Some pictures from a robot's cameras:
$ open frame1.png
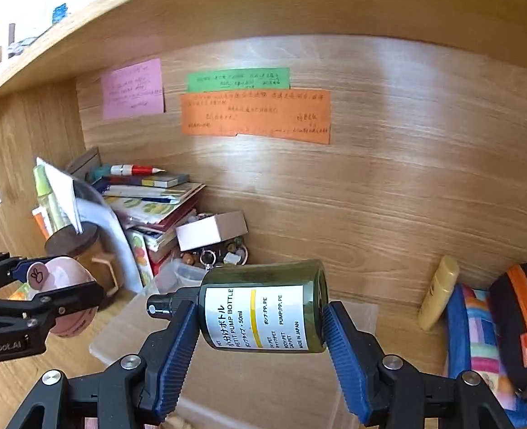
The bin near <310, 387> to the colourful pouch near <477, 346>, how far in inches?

Measured in 3D, the distance from the bin near <310, 387> to the colourful pouch near <477, 346> is 7.5 inches.

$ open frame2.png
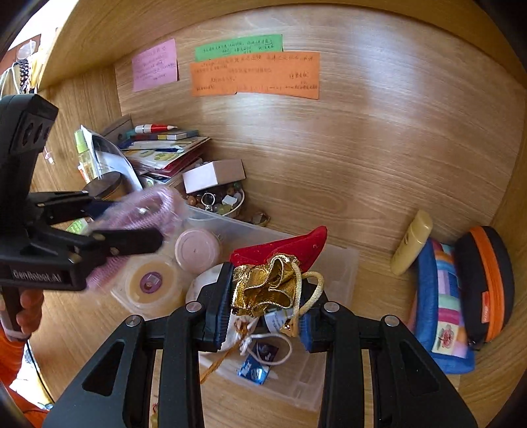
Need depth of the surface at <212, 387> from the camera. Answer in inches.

The surface at <212, 387> has a depth from the camera of 6.2 inches.

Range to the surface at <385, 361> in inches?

From where the picture was taken, the surface at <385, 361> is about 1.9 inches away.

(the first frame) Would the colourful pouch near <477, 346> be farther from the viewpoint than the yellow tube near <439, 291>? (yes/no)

No

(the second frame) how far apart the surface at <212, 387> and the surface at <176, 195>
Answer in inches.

Straight-line distance, the surface at <212, 387> to the surface at <176, 195>: 7.8 inches.

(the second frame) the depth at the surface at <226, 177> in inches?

The surface at <226, 177> has a depth from the camera of 11.4 inches.

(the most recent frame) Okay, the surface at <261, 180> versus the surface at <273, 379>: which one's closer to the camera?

Of the surface at <261, 180> and the surface at <273, 379>, the camera is closer to the surface at <273, 379>.

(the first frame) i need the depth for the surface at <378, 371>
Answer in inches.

The surface at <378, 371> is at a depth of 2.6 inches.

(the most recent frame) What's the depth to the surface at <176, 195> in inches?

The surface at <176, 195> appears at a camera distance of 5.9 inches.

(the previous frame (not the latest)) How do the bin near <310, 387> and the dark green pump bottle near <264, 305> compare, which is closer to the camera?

Between the dark green pump bottle near <264, 305> and the bin near <310, 387>, the nearer to the camera turns out to be the dark green pump bottle.

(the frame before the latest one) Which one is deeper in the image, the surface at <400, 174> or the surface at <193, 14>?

For the surface at <193, 14> versus the surface at <400, 174>, the deeper object is the surface at <400, 174>.

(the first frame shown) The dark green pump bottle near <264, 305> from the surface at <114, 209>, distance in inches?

Between the dark green pump bottle near <264, 305> and the surface at <114, 209>, the distance is 12.6 inches.

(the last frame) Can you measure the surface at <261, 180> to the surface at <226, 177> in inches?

The surface at <261, 180> and the surface at <226, 177> sit about 2.6 inches from each other.

